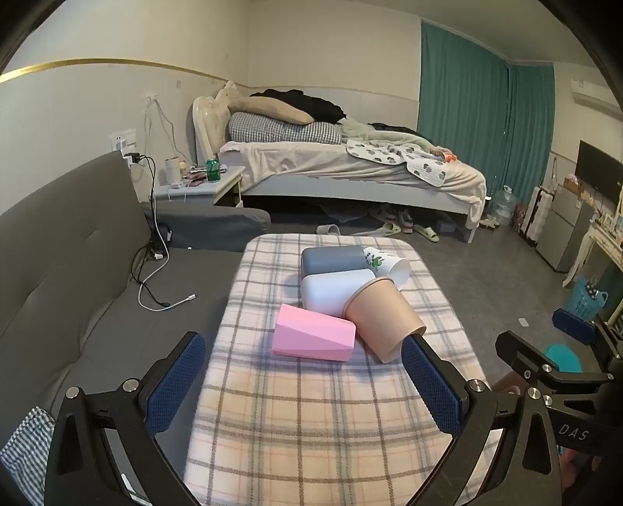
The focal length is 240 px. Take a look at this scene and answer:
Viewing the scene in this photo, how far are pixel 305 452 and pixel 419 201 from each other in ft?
5.483

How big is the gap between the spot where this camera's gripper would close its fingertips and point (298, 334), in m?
0.151

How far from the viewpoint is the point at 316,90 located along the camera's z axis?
233.2 cm

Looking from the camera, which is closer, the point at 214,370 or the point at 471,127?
the point at 214,370

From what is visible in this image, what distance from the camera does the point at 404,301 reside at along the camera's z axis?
0.961ft

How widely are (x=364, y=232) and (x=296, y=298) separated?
139.8cm

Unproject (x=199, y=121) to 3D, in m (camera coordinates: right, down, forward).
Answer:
(-0.658, -0.930, 1.236)

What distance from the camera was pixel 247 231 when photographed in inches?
33.88

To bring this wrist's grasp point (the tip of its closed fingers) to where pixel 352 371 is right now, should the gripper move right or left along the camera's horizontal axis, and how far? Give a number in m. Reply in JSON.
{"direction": "right", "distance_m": 0.066}

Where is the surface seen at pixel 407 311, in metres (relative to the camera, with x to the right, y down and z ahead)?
(0.132, 0.057, 0.278)

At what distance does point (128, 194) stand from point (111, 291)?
0.374 metres

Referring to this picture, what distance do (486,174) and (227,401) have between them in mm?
4108

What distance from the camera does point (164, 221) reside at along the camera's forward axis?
0.856 metres

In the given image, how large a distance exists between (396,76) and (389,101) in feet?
1.235

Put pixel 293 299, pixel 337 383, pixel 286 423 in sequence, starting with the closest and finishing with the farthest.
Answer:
1. pixel 286 423
2. pixel 337 383
3. pixel 293 299

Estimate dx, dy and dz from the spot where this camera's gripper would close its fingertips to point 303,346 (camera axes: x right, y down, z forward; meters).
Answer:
(0.001, 0.061, 0.145)

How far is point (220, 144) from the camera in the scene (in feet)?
4.841

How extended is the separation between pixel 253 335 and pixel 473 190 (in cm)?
184.2

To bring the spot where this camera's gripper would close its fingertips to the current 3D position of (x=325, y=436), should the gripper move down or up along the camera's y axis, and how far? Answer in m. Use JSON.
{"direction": "down", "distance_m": 0.153}

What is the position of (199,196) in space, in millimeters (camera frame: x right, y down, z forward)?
(-482, -326, 1020)

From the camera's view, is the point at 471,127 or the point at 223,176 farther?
the point at 471,127

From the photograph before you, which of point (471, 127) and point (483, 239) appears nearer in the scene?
point (483, 239)

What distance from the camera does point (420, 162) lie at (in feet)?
4.552

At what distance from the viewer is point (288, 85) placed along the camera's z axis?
7.555ft

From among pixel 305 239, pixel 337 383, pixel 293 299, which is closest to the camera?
pixel 337 383

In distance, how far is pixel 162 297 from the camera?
660 mm

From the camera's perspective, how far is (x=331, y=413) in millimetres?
240
